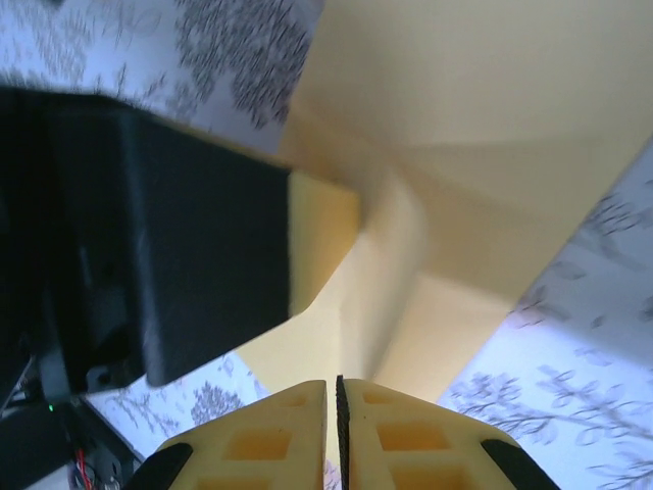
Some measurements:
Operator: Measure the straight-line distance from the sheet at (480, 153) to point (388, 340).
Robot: The distance is about 2.7 in.
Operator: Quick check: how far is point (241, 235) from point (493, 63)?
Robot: Estimated: 3.0 in.
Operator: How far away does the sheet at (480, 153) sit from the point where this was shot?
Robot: It's 4.2 in away.
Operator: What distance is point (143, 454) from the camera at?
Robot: Estimated at 11.8 in.
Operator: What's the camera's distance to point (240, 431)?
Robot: I'd say 2.7 in.
